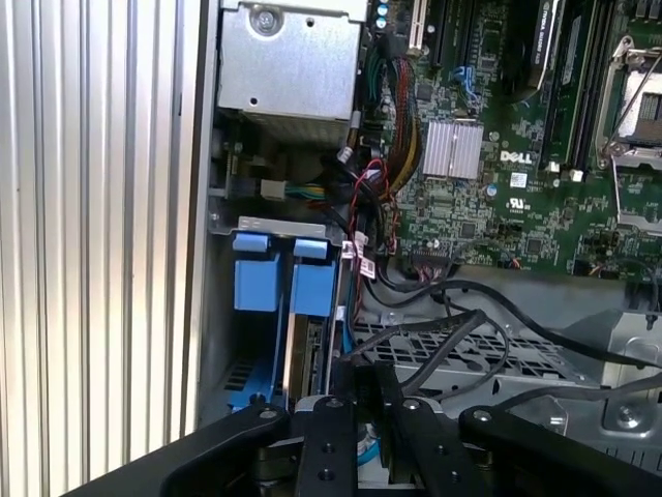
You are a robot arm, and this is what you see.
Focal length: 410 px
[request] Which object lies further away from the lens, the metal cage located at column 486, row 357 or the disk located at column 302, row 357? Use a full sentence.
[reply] Between the metal cage located at column 486, row 357 and the disk located at column 302, row 357, the one lying at greater depth is the metal cage.
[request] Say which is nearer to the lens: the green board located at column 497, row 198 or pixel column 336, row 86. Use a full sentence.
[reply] Of the green board located at column 497, row 198 and pixel column 336, row 86, nearest the camera position is pixel column 336, row 86.
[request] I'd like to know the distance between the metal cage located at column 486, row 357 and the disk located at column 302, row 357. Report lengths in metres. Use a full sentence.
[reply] A string stretched from the metal cage located at column 486, row 357 to the disk located at column 302, row 357 would measure 0.159 metres.
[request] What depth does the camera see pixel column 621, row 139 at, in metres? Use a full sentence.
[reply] Pixel column 621, row 139 lies at roughly 0.327 metres from the camera.
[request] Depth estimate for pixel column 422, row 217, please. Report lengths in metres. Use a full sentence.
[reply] Seen from the camera, pixel column 422, row 217 lies at a depth of 0.339 metres.
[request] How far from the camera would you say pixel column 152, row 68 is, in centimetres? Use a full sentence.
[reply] The range from the camera to pixel column 152, row 68 is 34.4 centimetres.
